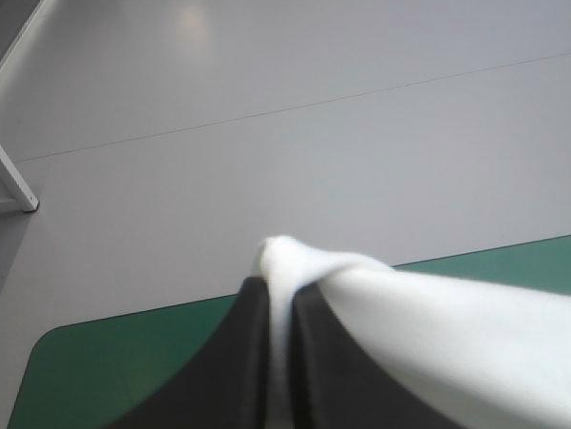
Q1. Estimate the true distance between the spot at <349, 355> and the spot at <361, 421>. Measure in cm. Just the number.
A1. 2.0

Q2. Would you say the spot at <349, 355> is behind the spot at <96, 339>, depth-wise, from the camera's view?
A2. Nope

Q3. Verify: the spot at <109, 386> has smaller depth from the camera than the spot at <361, 421>.
A3. Nope

Q4. What's nearer the camera in this picture, the spot at <329, 415> or the spot at <453, 266>?
A4. spot at <329, 415>

Q5. Please tell me the depth of the spot at <170, 315> as seen from the camera. Measure in cm. Just the number.
A5. 62.2

Q6. What's the distance between the spot at <170, 315> and the spot at <109, 386>, in cm? Just the number.
A6. 10.6

